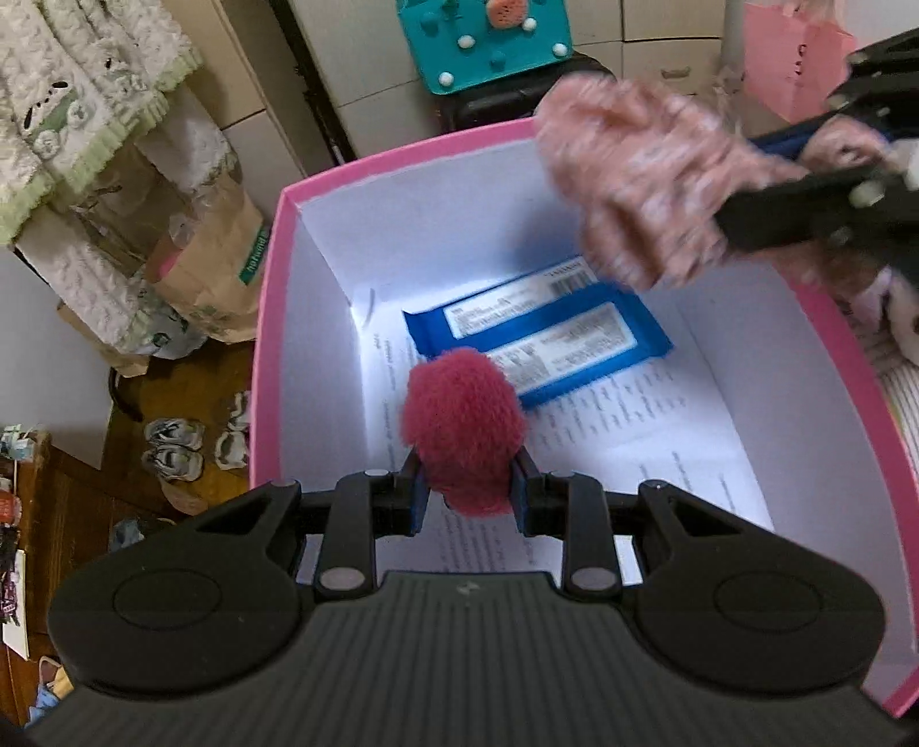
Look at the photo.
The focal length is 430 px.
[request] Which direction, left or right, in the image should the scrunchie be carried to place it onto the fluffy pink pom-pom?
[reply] left
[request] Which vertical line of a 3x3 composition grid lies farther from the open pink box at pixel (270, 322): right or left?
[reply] right
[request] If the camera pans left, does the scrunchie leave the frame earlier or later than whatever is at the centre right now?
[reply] earlier
